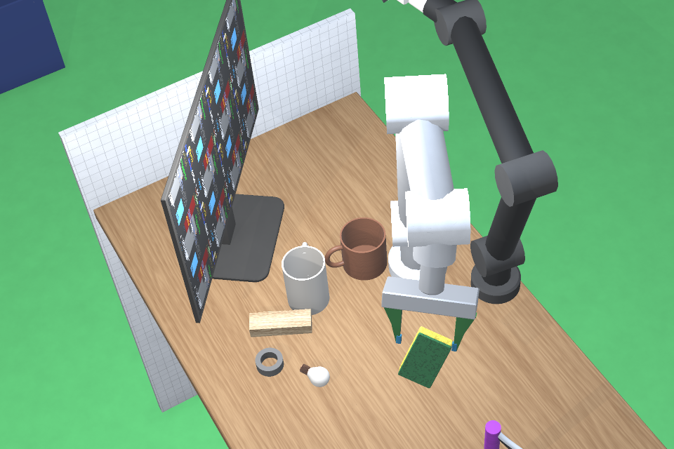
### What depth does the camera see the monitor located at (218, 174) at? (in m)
2.13

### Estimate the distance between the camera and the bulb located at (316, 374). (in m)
2.06

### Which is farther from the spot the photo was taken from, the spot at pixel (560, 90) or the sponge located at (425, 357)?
spot at pixel (560, 90)

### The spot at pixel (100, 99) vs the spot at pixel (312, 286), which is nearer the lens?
spot at pixel (312, 286)

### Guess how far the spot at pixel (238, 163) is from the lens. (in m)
2.28

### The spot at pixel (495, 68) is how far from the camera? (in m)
2.04

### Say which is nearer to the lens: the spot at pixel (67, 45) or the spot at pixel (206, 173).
spot at pixel (206, 173)

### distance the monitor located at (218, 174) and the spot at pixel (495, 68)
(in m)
0.55

